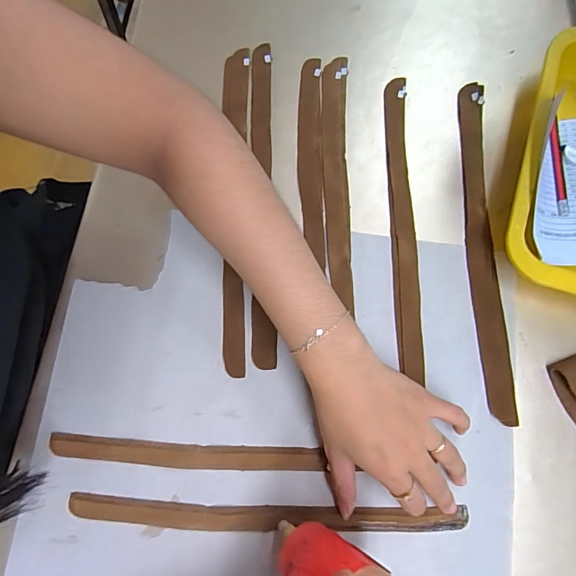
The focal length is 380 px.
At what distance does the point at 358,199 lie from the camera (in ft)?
1.213

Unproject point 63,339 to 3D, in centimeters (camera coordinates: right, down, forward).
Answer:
(-20.0, 4.6, 34.1)

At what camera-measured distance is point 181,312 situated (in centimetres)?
34.5

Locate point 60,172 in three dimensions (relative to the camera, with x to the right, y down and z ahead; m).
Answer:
(-0.237, -0.120, 0.398)

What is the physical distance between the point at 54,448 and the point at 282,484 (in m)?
0.194

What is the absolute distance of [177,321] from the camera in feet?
1.130

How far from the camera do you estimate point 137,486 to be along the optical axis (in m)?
0.320

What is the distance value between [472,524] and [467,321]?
168 millimetres

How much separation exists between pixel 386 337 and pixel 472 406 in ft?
0.309

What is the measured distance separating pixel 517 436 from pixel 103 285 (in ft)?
1.277

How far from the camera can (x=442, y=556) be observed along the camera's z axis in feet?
1.019

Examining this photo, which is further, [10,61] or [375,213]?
[375,213]

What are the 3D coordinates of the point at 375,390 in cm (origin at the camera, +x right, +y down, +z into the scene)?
(6.3, 7.4, 27.7)

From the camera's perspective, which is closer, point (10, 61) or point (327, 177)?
point (10, 61)

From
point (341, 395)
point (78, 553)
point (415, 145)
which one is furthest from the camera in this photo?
point (415, 145)

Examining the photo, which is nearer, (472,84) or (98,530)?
(98,530)

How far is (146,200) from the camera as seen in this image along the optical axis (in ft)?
1.212

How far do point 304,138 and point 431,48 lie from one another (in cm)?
17.0

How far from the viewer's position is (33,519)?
1.014 ft

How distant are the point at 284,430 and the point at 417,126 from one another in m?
0.320

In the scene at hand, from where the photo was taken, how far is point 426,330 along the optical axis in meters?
0.346

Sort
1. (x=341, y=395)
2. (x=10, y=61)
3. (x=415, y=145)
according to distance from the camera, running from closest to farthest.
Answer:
(x=10, y=61)
(x=341, y=395)
(x=415, y=145)

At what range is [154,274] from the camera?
0.354 meters
